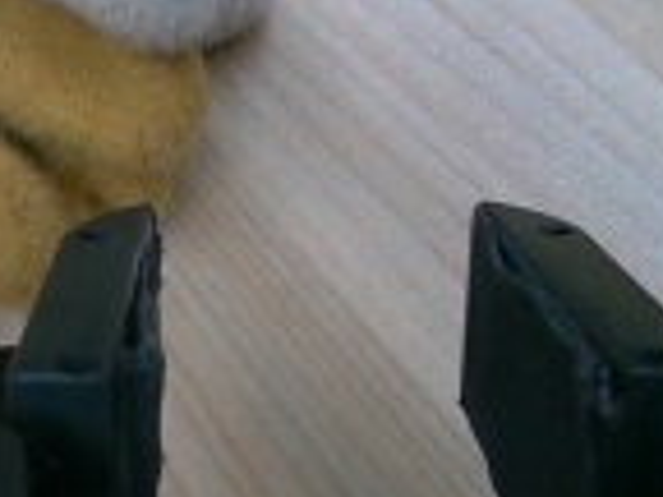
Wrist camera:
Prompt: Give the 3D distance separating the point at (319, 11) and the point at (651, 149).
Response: I get 55 millimeters.

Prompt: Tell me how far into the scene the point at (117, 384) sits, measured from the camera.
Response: I'd estimate 71 millimeters.

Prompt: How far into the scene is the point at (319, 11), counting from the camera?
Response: The depth is 159 millimeters.

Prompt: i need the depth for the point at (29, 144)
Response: Depth: 138 millimeters.

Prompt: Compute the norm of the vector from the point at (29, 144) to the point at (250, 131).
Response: Somewhere around 34 millimeters.

